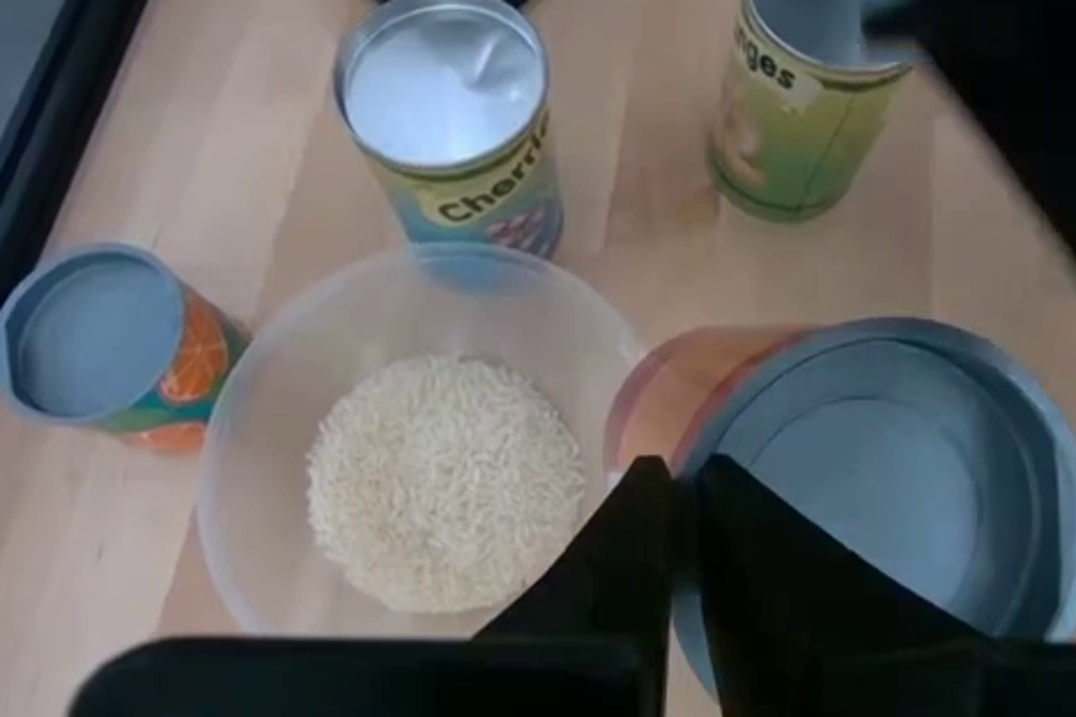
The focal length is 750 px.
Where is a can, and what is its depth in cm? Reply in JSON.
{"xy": [442, 63], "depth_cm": 23.6}
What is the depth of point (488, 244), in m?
0.277
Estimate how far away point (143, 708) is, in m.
0.036
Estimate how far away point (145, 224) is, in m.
0.325
